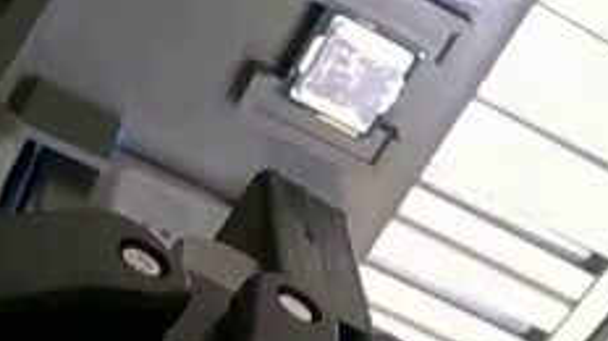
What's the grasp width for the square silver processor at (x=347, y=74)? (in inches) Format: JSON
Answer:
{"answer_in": 1.4}
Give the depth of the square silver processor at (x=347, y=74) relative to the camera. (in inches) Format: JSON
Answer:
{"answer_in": 13.6}
